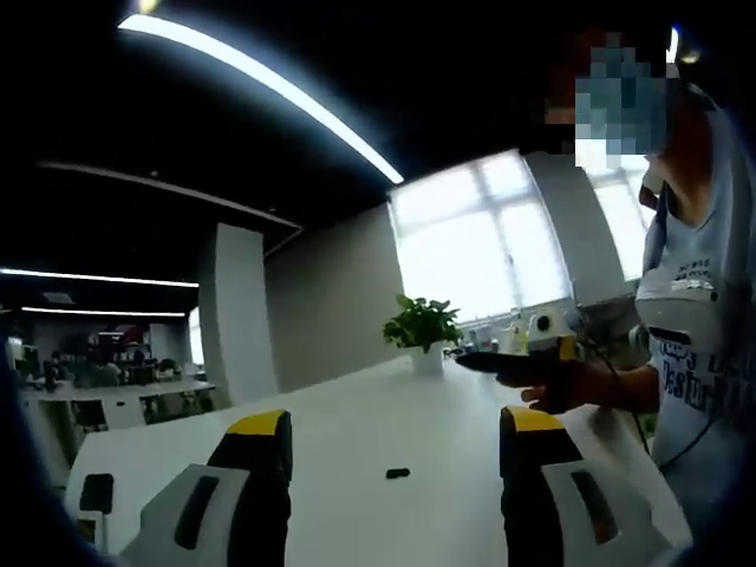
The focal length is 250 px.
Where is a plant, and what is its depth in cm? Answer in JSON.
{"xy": [423, 324], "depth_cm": 108.2}
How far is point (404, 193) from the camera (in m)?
2.81
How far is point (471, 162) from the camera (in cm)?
241.0
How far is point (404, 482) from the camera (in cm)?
26.0
